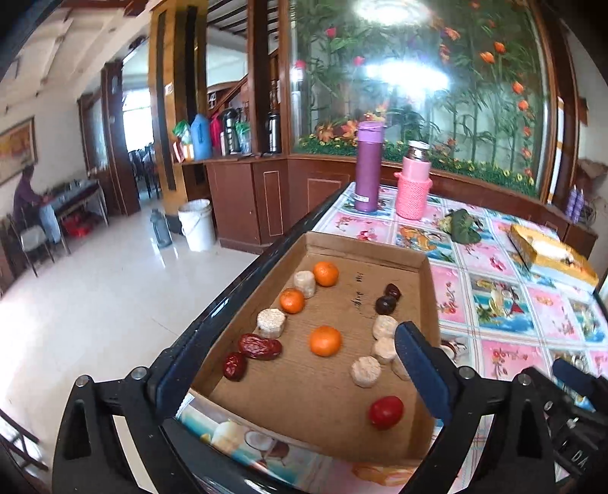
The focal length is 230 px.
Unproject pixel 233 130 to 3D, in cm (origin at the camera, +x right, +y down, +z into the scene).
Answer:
(-53.8, -96.5, 156.4)

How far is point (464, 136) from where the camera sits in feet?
3.365

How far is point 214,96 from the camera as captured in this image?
454.9 centimetres

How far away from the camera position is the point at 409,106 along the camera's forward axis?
1.075 meters

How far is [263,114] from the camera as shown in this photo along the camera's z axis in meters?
1.419

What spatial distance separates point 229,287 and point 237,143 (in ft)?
5.255

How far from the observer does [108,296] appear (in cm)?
135.5

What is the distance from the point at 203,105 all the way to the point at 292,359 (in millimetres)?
2287

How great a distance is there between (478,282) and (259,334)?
0.355m

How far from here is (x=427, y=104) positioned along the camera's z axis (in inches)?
40.25

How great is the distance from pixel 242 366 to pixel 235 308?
98mm

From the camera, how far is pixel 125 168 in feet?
8.390

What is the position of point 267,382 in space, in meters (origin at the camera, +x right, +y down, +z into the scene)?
(-0.035, 0.124, 0.203)

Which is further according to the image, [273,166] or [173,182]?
[173,182]

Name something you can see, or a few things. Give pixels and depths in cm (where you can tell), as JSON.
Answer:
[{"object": "purple flask", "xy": [367, 167], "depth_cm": 50.5}, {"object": "person", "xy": [30, 205]}, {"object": "cardboard tray", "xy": [364, 247], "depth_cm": 36.3}, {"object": "yellow box", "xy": [547, 254]}, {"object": "pink knitted bottle", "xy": [414, 186], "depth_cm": 47.3}, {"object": "red tomato", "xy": [386, 412], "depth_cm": 14.9}]

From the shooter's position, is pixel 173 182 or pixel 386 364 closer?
pixel 386 364

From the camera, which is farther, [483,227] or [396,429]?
[483,227]

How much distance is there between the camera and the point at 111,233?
7.598 ft
